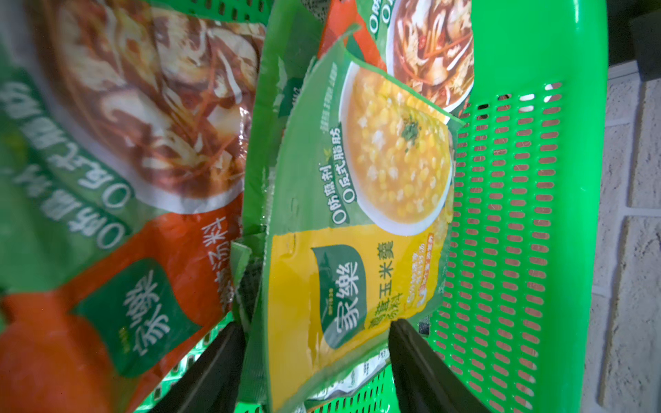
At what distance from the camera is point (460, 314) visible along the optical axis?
0.178 meters

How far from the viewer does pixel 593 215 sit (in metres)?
0.131

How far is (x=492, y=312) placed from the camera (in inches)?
6.40

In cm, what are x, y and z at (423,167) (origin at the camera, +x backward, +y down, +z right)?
(-12.1, -1.8, 5.4)

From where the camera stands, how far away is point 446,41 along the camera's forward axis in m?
0.128

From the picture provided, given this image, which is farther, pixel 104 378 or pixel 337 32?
pixel 337 32

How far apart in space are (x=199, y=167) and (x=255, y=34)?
6.1 cm

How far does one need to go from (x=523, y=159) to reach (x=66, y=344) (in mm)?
226

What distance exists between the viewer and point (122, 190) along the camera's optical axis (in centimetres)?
6.4

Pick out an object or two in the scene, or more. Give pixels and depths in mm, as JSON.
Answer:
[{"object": "red-labelled packet", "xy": [53, 321], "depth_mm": 55}, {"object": "yellow corn packet", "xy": [357, 200], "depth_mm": 95}]

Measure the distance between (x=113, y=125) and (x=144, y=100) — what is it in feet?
0.044

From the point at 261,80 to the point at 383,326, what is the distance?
11.9cm

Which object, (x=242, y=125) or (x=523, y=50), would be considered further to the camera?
(x=523, y=50)

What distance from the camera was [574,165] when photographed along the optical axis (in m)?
0.135

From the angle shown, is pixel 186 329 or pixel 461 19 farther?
pixel 461 19

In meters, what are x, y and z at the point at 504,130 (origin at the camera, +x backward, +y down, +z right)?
(-0.160, -0.047, 0.127)

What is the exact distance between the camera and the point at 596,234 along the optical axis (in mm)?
131

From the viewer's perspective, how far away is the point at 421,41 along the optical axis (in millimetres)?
120
